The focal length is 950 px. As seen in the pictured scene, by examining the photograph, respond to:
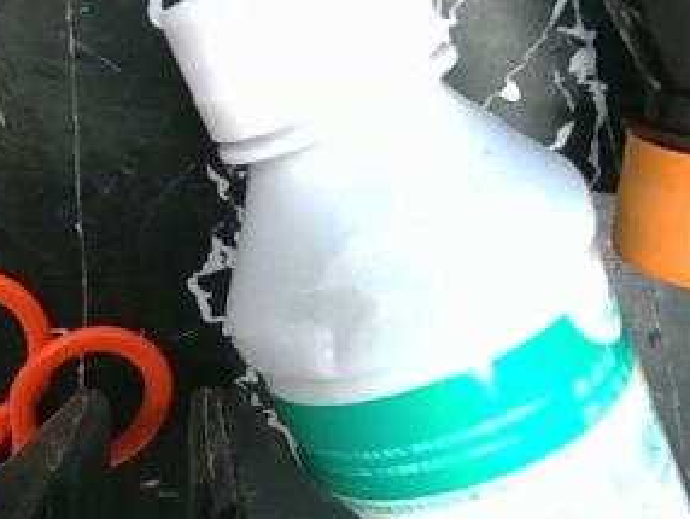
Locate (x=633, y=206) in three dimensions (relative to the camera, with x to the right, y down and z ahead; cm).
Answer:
(3.5, -0.6, 12.3)

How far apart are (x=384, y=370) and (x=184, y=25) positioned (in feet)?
0.14

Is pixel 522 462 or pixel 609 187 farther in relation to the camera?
pixel 609 187

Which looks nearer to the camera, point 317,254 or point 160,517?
point 317,254

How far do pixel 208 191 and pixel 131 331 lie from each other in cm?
2.5

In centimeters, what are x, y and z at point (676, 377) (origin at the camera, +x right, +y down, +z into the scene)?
(5.1, 1.9, 15.7)

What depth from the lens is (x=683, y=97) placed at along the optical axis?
0.12 metres

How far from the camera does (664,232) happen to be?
11.9 centimetres

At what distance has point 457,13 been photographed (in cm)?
13.5

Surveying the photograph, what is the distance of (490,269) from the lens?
10.3 centimetres

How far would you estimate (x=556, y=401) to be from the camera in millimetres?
106

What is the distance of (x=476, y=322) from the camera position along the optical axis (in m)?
0.10

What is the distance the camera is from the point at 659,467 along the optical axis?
11.9cm

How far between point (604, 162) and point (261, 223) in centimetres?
5.9

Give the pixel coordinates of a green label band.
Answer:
[478,413]

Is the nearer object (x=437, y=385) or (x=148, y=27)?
(x=437, y=385)

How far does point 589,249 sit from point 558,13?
0.04 metres

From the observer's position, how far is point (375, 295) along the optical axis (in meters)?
0.10
